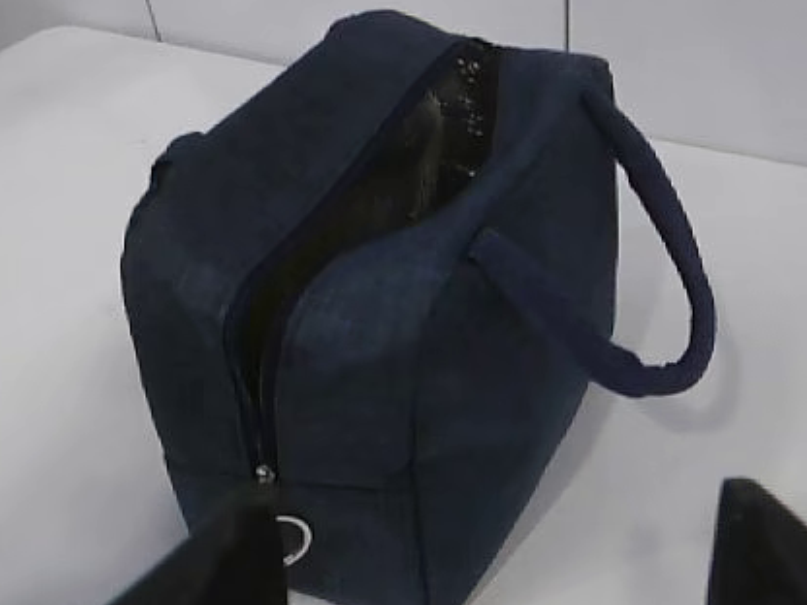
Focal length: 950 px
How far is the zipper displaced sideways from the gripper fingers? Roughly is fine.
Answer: 3 inches to the left
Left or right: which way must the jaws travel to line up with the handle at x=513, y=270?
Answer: right
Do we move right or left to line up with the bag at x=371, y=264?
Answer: left
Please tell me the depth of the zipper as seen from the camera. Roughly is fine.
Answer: approximately 13 inches
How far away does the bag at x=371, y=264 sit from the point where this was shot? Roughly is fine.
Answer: approximately 12 inches
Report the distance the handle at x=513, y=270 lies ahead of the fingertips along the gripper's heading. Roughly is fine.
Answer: approximately 8 inches
